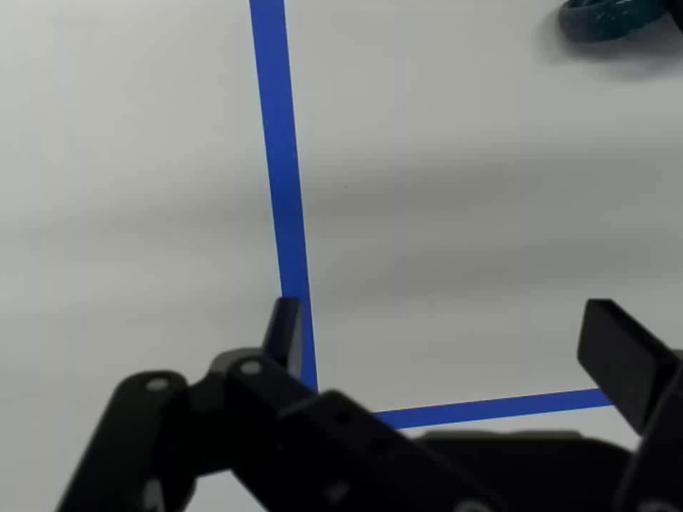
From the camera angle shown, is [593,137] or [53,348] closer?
[593,137]

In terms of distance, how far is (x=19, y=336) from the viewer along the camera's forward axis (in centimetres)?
44.3

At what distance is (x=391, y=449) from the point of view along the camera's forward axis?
0.084 m

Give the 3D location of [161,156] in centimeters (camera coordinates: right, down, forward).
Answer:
(-13.6, -7.6, 39.5)

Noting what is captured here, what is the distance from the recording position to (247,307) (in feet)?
1.465

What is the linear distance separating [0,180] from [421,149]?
321 mm

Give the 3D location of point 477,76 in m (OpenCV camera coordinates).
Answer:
(0.102, -0.134, 0.390)

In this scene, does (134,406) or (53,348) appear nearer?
(134,406)

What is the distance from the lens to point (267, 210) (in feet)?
1.370

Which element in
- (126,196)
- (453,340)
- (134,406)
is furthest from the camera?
(453,340)

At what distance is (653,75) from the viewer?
1.318ft

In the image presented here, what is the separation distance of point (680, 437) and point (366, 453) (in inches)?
2.06

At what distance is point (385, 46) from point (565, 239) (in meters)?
0.222

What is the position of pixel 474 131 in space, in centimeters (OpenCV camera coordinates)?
(10.3, -9.7, 40.6)

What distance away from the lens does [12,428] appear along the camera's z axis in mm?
472

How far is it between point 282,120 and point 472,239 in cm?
18.4

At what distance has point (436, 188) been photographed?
42.1cm

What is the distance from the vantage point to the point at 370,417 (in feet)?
0.302

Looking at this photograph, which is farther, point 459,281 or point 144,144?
point 459,281

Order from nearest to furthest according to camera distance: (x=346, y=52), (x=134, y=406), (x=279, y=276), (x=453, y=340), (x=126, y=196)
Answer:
(x=134, y=406) → (x=346, y=52) → (x=126, y=196) → (x=279, y=276) → (x=453, y=340)

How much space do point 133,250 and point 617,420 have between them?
19.16 inches

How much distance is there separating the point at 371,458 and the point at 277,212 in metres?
0.348

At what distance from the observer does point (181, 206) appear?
0.411 m
